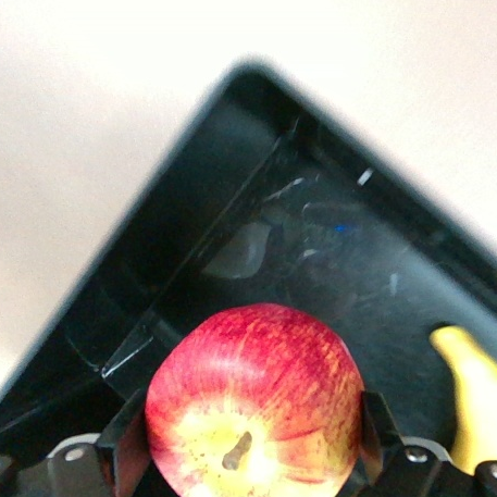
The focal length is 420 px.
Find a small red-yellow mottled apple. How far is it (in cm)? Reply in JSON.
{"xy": [251, 407], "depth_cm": 11.7}
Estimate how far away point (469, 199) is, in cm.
24.1
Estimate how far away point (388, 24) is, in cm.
23.7
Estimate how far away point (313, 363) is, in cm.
12.5
